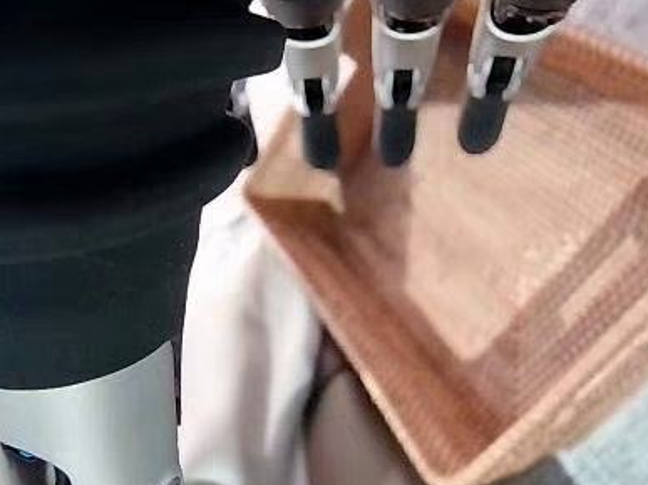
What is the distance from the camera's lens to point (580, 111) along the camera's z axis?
1.477 feet

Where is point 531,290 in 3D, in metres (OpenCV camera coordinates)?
(0.172, 0.040, 0.433)

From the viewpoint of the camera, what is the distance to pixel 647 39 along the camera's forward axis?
0.550 meters

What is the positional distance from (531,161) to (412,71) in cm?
35.3

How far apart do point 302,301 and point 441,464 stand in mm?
195

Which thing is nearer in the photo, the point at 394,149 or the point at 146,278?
the point at 146,278

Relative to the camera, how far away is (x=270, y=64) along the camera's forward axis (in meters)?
0.073

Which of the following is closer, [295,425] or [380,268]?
[295,425]

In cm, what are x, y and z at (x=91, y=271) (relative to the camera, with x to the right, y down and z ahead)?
(-2.5, 0.3, 5.5)

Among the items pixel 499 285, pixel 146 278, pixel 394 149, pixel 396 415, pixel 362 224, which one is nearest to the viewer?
pixel 146 278

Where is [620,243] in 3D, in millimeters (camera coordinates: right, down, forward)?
(223, 1, 399)

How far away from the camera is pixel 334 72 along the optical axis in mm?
147

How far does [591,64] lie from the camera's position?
1.309ft

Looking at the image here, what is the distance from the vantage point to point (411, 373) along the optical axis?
42.6 centimetres

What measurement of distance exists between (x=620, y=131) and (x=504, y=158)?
0.307 ft

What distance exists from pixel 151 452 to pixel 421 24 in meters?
0.118

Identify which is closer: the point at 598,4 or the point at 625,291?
the point at 625,291

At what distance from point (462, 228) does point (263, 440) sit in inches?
10.34

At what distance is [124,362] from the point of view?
0.206ft

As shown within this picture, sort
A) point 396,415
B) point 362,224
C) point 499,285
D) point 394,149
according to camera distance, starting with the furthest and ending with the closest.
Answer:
point 362,224
point 499,285
point 396,415
point 394,149

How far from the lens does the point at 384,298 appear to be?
20.20 inches

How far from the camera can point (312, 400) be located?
1.415ft

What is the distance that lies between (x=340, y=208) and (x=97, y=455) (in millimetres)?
539
